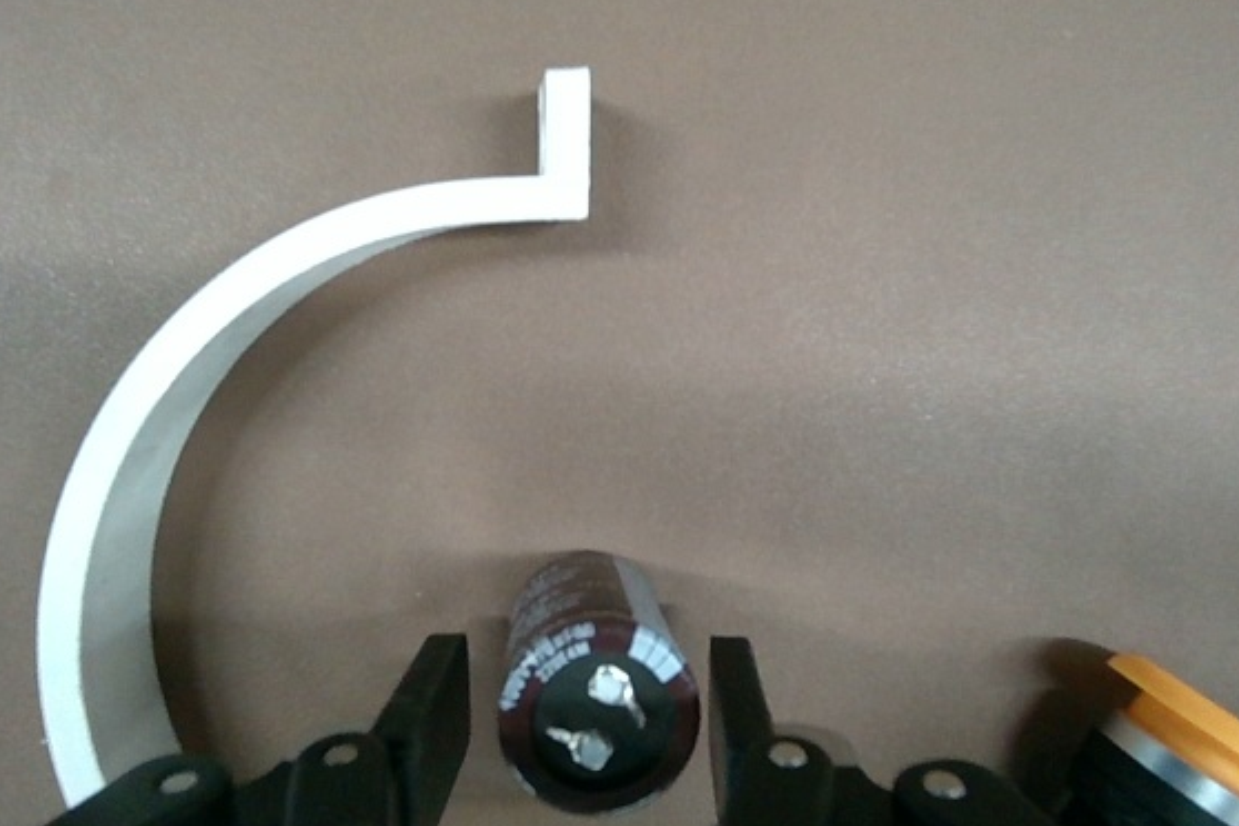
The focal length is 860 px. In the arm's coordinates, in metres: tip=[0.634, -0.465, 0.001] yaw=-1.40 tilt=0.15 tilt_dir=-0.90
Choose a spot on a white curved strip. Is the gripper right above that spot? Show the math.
White curved strip: pixel (169, 403)
Where the gripper would land: (585, 714)
Gap right in the picture ~ -0.067 m
Gap up in the picture ~ 0.062 m
Picture right, in the arm's axes = (cos(yaw), sin(yaw)) = (cos(-1.40), sin(-1.40)) = (0.170, -0.985)
Picture up, in the arm's axes = (-sin(yaw), cos(yaw)) = (0.985, 0.170)
Move = gap right * picture right + gap up * picture up = -0.067 * (0.170, -0.985) + 0.062 * (0.985, 0.170) = (0.050, 0.077) m
Target = tip + move = (0.634, -0.465) + (0.050, 0.077) = (0.684, -0.388) m
Distance to move = sqrt(0.050**2 + 0.077**2) = 0.092 m
Lined up (within 0.02 m)? 0.092 >= 0.02, so no
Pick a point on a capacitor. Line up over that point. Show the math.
Capacitor: pixel (589, 673)
Where the gripper would land: (585, 714)
Gap right in the picture ~ -0.002 m
Gap up in the picture ~ 0.023 m
Picture right, in the arm's axes = (cos(yaw), sin(yaw)) = (cos(-1.40), sin(-1.40)) = (0.170, -0.985)
Picture up, in the arm's axes = (-sin(yaw), cos(yaw)) = (0.985, 0.170)
Move = gap right * picture right + gap up * picture up = -0.002 * (0.170, -0.985) + 0.023 * (0.985, 0.170) = (0.022, 0.006) m
Target = tip + move = (0.634, -0.465) + (0.022, 0.006) = (0.656, -0.459) m
Distance to move = sqrt(0.022**2 + 0.006**2) = 0.023 m
Lined up before the move (within 0.02 m)? 0.023 >= 0.02, so no
